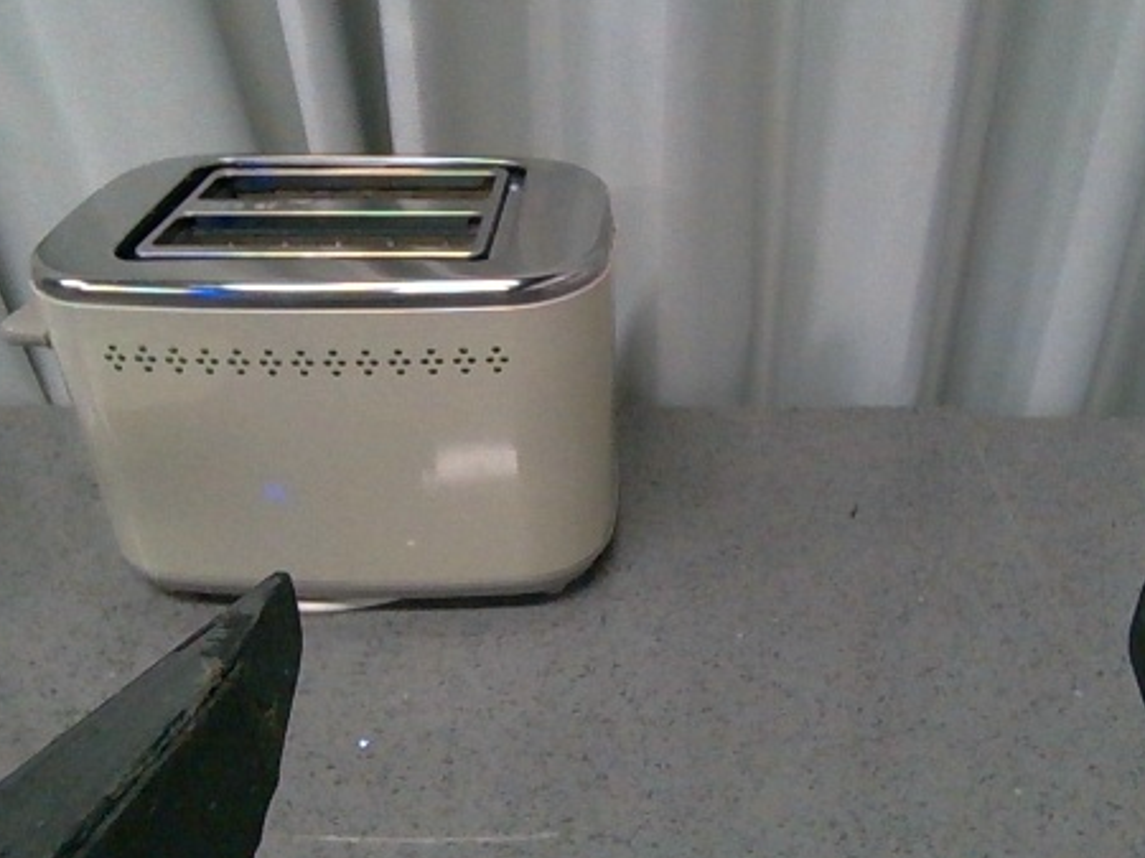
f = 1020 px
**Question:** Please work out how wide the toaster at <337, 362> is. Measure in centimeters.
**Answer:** Something like 23.7 centimeters.

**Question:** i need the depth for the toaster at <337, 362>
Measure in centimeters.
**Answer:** The toaster at <337, 362> sits about 41.8 centimeters away.

